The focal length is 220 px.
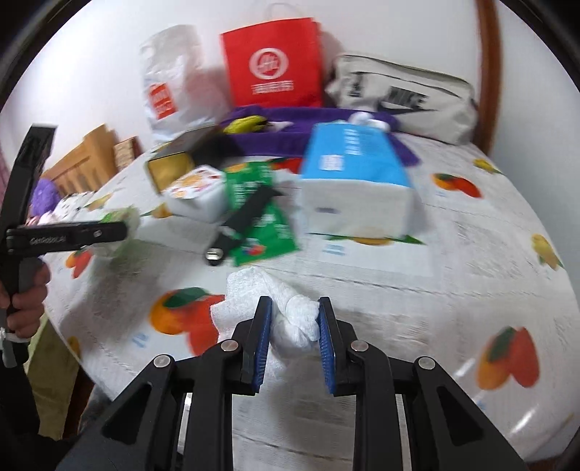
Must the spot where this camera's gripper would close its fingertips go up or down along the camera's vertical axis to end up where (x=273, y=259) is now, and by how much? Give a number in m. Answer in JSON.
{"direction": "up", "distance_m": 0.025}

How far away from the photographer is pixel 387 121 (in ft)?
1.210

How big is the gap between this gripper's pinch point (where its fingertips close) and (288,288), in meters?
0.013

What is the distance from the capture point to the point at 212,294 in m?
0.162

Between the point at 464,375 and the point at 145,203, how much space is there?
1.348ft

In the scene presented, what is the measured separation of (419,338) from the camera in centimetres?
12.0

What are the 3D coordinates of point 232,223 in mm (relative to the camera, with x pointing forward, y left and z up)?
(192, 55, 20)

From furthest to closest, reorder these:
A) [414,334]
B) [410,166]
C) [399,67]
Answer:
1. [399,67]
2. [410,166]
3. [414,334]

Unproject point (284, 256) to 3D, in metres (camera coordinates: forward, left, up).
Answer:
(0.183, 0.009, -0.008)

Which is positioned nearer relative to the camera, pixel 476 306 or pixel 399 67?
pixel 476 306

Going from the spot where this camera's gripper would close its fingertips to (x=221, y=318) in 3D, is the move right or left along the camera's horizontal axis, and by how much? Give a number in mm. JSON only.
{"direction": "left", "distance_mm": 47}

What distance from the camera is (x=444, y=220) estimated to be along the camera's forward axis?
7.79 inches

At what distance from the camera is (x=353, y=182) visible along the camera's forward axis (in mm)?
156

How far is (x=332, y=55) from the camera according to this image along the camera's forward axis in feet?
1.439

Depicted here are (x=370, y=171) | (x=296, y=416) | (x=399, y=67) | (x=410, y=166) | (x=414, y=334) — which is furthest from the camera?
(x=399, y=67)

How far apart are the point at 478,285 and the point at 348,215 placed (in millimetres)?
131

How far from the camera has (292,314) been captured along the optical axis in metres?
0.109

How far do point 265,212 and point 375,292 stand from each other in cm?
11.8

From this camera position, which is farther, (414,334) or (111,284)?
(111,284)

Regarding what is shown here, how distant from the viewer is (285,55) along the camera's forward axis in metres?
0.374

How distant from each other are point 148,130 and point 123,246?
31.76 inches

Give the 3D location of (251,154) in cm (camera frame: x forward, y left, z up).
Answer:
(34.1, 7.1, 15.0)

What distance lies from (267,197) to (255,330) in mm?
145

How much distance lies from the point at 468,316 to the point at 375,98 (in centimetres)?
45.1

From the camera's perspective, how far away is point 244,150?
338mm

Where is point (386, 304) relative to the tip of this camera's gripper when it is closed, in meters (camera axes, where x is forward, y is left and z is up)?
(0.013, -0.063, -0.004)

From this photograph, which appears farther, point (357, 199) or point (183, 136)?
point (183, 136)
